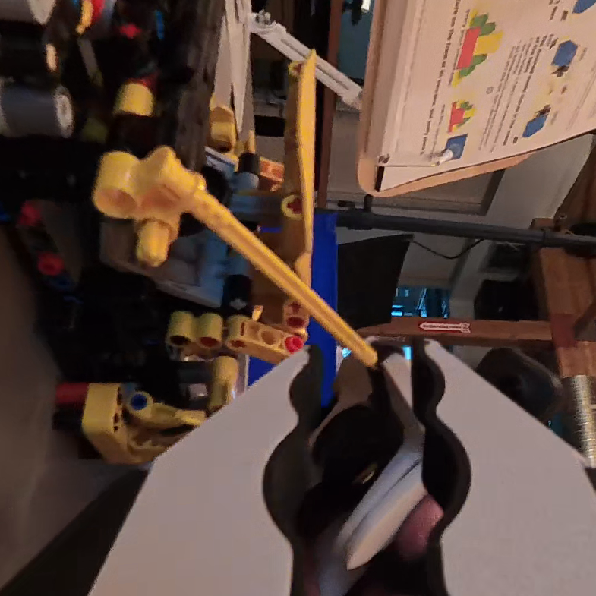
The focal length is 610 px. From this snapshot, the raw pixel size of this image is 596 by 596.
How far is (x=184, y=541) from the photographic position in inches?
3.12

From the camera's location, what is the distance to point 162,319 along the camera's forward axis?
0.585 feet

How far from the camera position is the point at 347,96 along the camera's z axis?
0.596 metres

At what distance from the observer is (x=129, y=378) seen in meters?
0.187

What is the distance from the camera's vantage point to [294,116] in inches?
6.70
